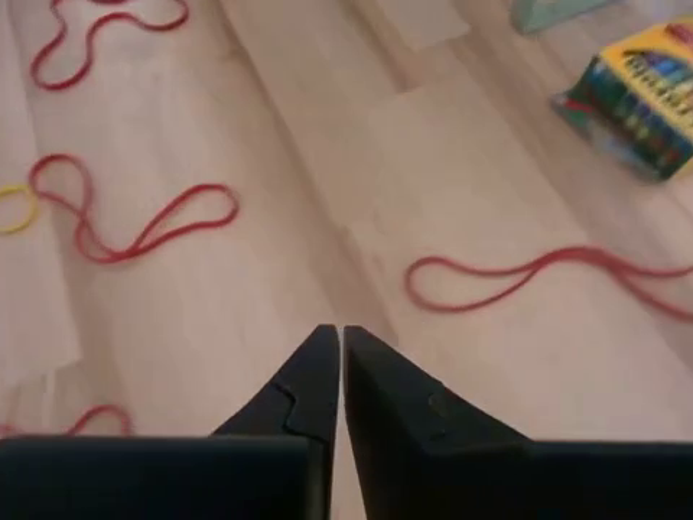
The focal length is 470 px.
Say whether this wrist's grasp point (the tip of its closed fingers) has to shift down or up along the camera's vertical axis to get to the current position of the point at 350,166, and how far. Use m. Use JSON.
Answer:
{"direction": "up", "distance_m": 0.070}

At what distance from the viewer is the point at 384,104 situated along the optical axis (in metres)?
0.276

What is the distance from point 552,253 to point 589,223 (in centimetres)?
2.7

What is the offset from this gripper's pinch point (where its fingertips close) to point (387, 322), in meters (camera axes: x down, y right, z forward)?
(0.010, 0.019, 0.113)

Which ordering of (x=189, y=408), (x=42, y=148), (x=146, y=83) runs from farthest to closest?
(x=146, y=83)
(x=42, y=148)
(x=189, y=408)

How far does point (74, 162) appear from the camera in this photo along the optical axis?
0.839 ft

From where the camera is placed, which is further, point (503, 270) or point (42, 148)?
point (42, 148)

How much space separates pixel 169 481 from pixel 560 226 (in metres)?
0.246

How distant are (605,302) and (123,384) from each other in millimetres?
228

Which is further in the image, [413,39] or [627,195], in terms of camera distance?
[413,39]

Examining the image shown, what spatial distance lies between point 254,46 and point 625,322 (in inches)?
10.12

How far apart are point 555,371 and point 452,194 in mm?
99

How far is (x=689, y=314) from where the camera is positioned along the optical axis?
0.748 feet

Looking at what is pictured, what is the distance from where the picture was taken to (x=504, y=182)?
25.5 centimetres

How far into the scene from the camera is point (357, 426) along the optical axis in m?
0.087

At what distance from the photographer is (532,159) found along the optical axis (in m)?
0.261

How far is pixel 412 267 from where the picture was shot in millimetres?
234

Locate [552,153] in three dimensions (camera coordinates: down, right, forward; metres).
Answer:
(-0.057, 0.110, 0.263)

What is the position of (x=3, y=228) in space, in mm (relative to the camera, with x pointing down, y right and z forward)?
(-17, -187, 237)

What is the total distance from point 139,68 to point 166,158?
0.247ft

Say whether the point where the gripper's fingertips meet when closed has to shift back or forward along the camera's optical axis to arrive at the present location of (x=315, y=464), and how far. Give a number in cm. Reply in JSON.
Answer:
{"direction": "back", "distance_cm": 7.4}

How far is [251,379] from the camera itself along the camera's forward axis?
8.28 inches

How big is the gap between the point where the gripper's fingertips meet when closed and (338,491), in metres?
0.114

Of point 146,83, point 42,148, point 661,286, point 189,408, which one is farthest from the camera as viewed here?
point 146,83

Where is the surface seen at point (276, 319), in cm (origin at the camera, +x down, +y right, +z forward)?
(2.9, -3.4, 22.2)

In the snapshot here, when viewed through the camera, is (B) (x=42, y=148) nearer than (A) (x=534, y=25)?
Yes

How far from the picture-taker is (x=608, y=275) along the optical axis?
0.235 meters
